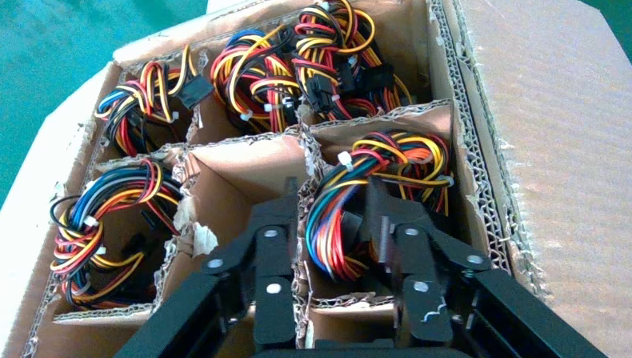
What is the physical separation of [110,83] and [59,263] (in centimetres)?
15.1

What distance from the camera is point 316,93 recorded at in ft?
0.60

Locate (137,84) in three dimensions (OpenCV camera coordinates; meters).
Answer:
(-0.119, -0.063, 0.230)

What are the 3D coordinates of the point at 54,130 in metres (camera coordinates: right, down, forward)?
(-0.233, -0.043, 0.303)

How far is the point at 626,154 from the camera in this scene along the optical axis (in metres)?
0.17

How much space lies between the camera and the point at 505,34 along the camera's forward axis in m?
0.18

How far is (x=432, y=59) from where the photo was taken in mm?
240

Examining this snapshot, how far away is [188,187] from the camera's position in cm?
22.3

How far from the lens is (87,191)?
199 mm

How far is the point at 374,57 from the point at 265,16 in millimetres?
85

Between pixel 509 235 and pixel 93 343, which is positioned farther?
pixel 93 343

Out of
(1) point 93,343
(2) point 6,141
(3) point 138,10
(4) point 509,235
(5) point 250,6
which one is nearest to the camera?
(4) point 509,235

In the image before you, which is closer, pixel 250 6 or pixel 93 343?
pixel 93 343

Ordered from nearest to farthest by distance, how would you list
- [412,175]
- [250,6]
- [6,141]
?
[412,175] < [250,6] < [6,141]

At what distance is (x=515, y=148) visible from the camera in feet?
0.47

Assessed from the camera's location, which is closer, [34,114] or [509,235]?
[509,235]

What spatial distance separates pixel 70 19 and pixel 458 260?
305.6 centimetres

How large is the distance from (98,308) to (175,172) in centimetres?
9.5

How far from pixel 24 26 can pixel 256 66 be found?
320.9 cm

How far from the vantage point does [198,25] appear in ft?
0.86

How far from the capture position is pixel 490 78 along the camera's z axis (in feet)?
0.53

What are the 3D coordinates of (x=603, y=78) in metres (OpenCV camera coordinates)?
(0.160, -0.056, 0.196)

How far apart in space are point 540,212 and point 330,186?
0.09m
